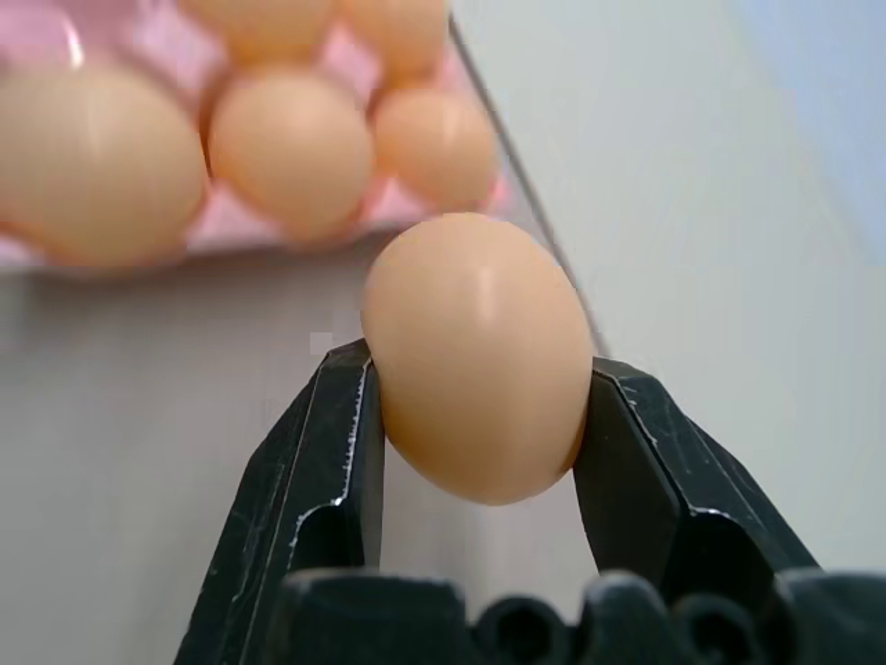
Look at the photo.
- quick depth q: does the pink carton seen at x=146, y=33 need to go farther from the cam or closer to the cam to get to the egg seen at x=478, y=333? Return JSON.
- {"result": "closer"}
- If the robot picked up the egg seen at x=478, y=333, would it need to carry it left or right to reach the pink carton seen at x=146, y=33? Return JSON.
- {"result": "left"}
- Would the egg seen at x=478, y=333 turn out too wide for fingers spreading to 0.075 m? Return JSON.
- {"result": false}
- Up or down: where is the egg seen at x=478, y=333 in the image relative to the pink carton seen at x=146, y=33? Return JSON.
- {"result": "down"}
